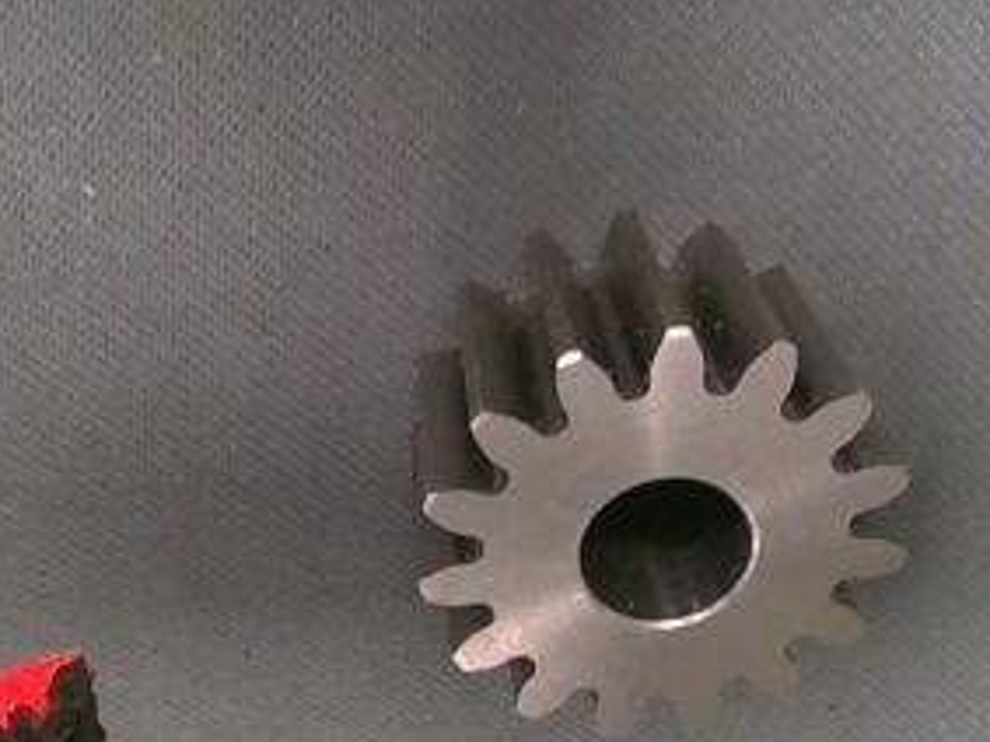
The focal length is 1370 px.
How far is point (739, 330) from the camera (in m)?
0.12
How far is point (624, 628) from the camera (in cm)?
12.2
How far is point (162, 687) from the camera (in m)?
0.16
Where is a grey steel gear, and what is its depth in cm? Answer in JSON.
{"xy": [641, 425], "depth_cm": 11.2}
